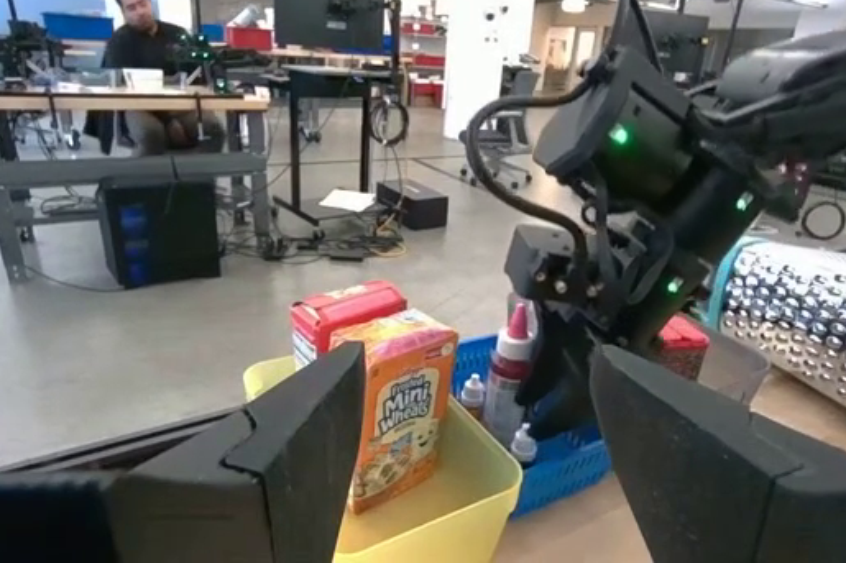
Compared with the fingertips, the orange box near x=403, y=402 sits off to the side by 0.029 m left.
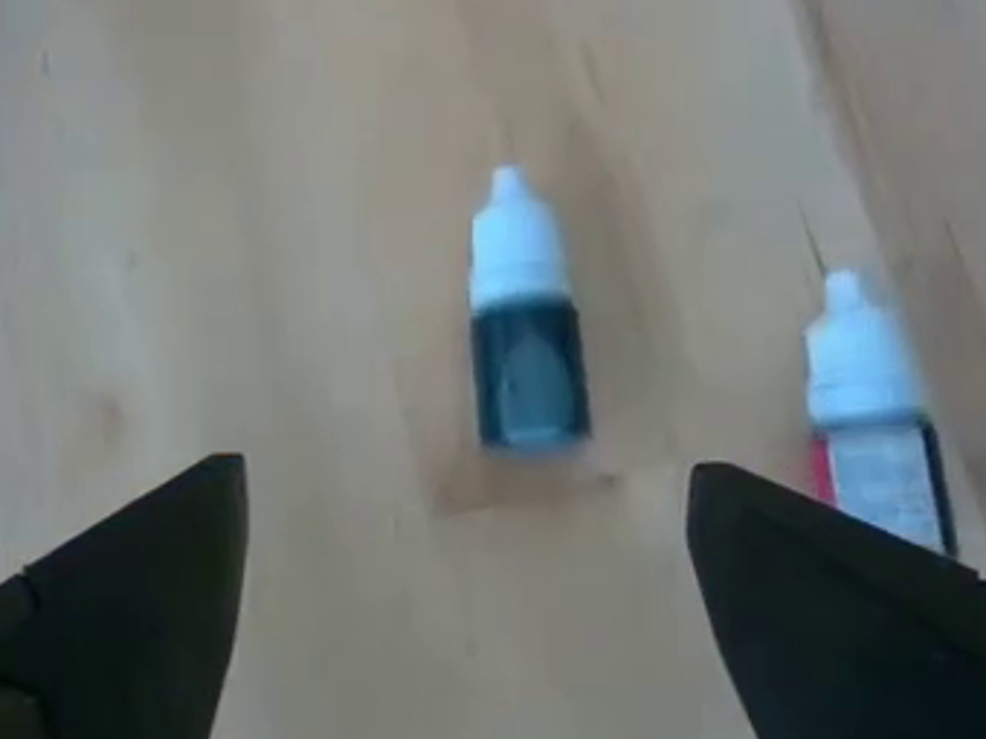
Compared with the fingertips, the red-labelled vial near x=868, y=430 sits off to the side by 0.066 m right.
